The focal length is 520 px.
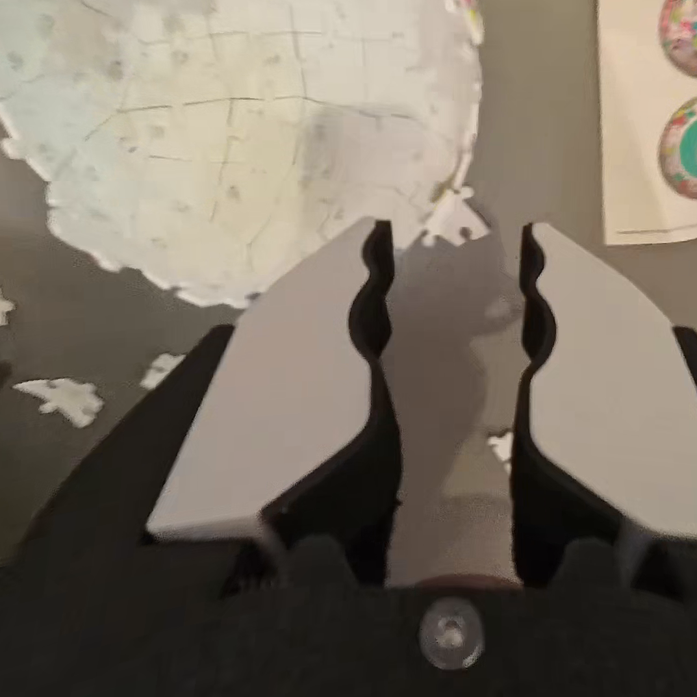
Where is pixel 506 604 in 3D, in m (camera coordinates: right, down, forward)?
(0.016, 0.025, 0.054)

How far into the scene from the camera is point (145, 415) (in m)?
0.085

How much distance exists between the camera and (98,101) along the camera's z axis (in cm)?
16.1

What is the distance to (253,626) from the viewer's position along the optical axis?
57 millimetres

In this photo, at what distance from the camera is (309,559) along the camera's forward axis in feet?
0.210

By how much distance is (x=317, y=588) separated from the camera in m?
0.059

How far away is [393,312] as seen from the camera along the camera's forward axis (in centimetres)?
26.5

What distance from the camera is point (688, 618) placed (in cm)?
4.9

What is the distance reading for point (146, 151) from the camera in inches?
6.76

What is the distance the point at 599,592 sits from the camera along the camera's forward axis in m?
0.053
